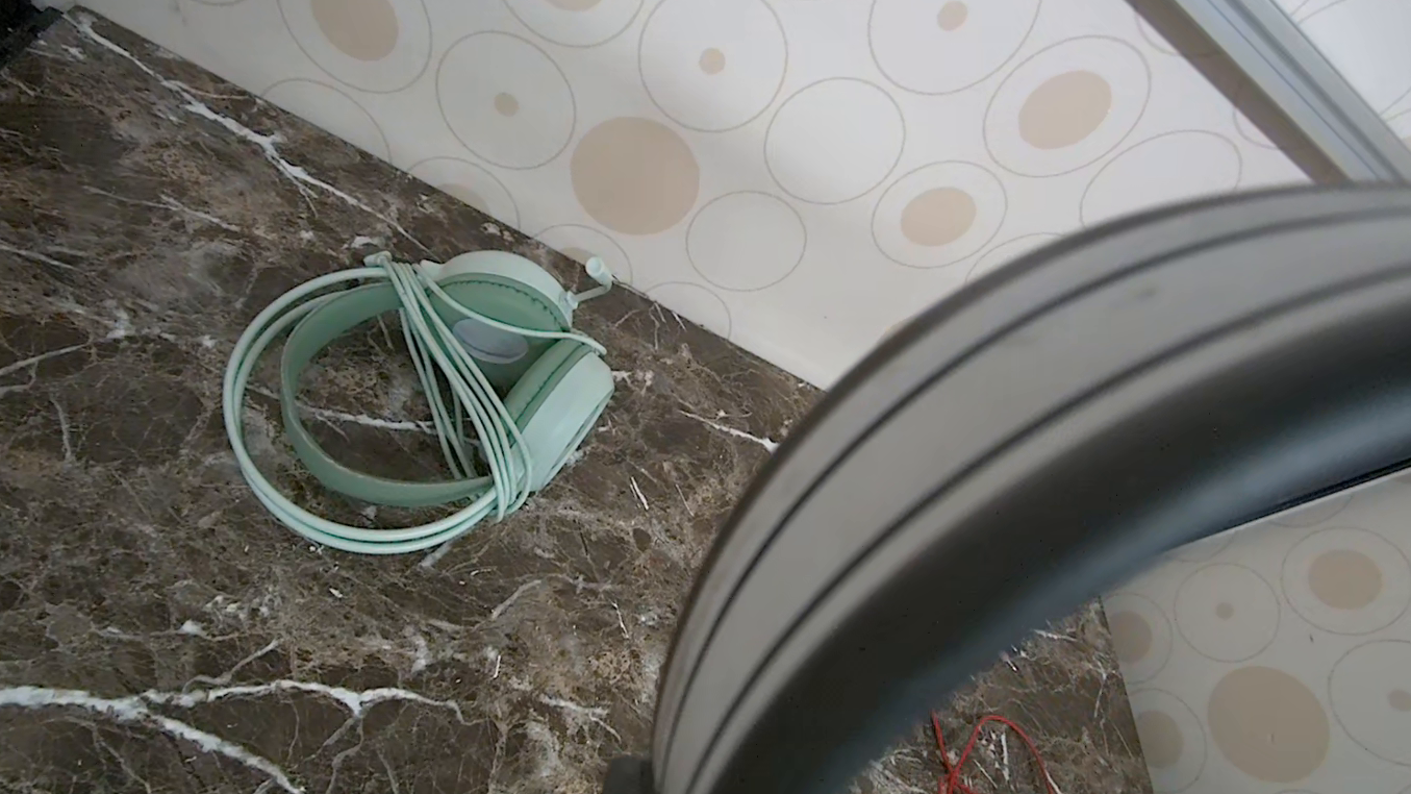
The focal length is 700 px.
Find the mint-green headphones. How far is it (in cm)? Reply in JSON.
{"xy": [514, 377], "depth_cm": 47.3}
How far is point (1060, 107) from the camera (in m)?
0.492
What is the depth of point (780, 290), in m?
0.652
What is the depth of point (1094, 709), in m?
0.737
